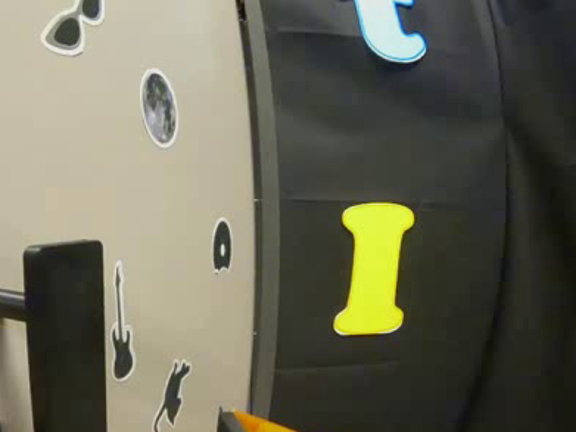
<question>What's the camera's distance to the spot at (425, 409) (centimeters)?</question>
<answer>Somewhere near 37.1 cm.</answer>
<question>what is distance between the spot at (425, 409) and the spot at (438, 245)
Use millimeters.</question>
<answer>Roughly 155 mm.</answer>
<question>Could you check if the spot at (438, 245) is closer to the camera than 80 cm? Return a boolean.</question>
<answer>True</answer>
